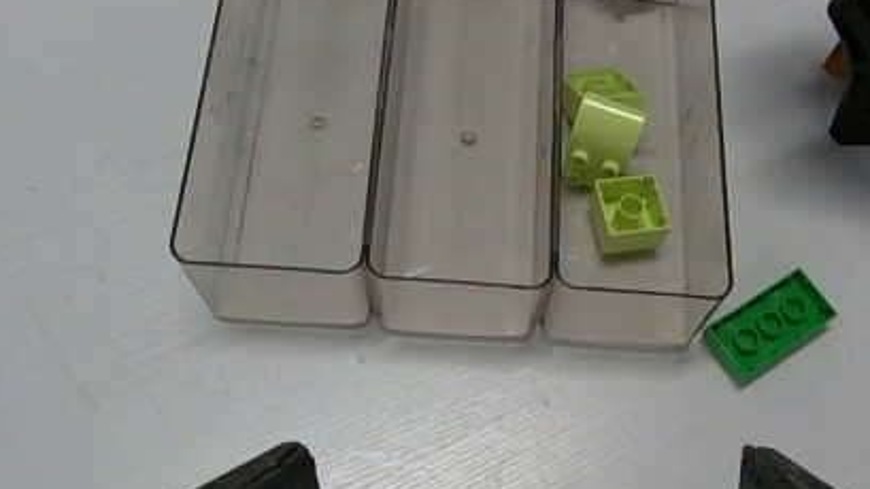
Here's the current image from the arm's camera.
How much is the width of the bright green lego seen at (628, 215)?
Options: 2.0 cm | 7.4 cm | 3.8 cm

3.8 cm

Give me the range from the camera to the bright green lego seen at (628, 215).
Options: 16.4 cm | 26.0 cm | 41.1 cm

41.1 cm

